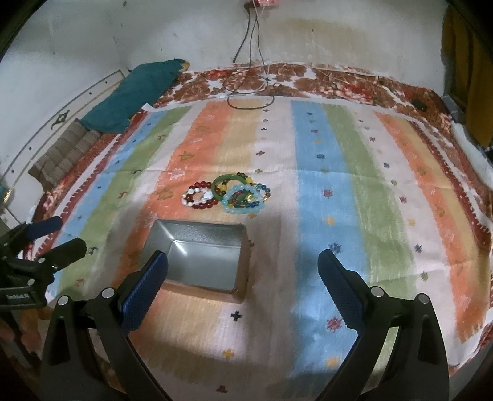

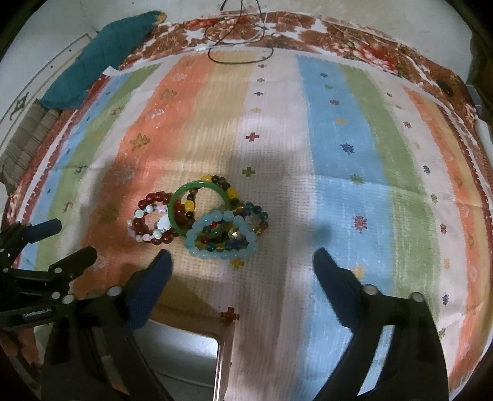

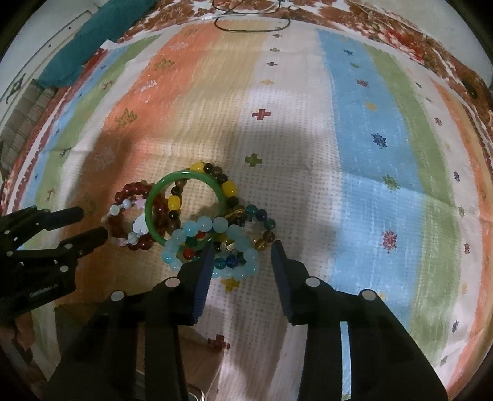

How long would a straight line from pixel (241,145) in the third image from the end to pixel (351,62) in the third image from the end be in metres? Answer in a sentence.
I'd say 0.851m.
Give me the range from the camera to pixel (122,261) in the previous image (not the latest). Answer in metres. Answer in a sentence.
It's about 0.193m away.
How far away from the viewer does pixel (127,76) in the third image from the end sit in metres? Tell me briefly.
Around 0.794m.
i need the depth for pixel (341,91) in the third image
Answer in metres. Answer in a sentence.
The camera is 0.200m from pixel (341,91) in the third image.
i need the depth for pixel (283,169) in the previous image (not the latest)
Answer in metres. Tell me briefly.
About 0.233m.
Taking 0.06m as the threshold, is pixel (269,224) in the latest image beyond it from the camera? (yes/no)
Yes.
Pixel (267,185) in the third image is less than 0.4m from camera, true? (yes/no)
Yes.
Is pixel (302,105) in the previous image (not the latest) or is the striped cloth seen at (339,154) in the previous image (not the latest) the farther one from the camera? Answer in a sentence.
That would be pixel (302,105) in the previous image (not the latest).
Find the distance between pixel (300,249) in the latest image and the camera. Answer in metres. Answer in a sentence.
The camera is 0.145m from pixel (300,249) in the latest image.
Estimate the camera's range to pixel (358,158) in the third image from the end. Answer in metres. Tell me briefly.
Roughly 0.397m.
